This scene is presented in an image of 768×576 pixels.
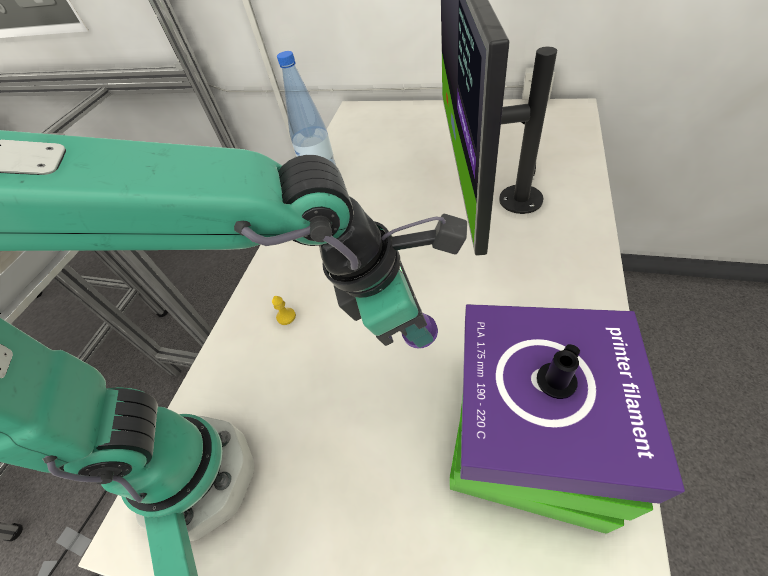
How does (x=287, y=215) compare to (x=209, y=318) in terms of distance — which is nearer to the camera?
(x=287, y=215)

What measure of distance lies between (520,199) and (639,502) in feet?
2.179

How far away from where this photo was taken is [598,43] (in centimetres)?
108.6

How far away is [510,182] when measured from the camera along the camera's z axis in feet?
3.257

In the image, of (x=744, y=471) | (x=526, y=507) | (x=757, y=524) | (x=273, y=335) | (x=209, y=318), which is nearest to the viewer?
(x=526, y=507)

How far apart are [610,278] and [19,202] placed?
33.56 inches

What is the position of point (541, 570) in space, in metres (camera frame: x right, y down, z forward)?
(0.203, 0.365, 0.514)

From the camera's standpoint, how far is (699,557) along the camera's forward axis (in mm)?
1088

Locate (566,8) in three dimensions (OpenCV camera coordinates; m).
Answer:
(0.477, -0.731, 1.042)

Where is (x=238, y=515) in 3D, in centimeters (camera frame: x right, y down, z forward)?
(-22.0, 34.4, 60.2)

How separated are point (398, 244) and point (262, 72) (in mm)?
1325

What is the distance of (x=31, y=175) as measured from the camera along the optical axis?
8.74 inches

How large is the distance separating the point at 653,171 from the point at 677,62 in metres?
0.354

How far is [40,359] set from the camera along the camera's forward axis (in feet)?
1.259

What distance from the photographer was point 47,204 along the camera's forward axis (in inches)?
8.69

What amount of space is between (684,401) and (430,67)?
4.528 ft

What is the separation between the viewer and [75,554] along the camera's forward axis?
1296 mm

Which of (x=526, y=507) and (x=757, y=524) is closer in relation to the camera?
(x=526, y=507)

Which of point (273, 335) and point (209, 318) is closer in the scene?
point (273, 335)

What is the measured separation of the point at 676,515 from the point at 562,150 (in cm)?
109.2

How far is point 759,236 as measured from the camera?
1431 mm

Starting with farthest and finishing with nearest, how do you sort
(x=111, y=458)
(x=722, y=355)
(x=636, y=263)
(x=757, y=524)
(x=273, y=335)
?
(x=636, y=263) → (x=722, y=355) → (x=757, y=524) → (x=273, y=335) → (x=111, y=458)

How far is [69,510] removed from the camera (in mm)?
1385
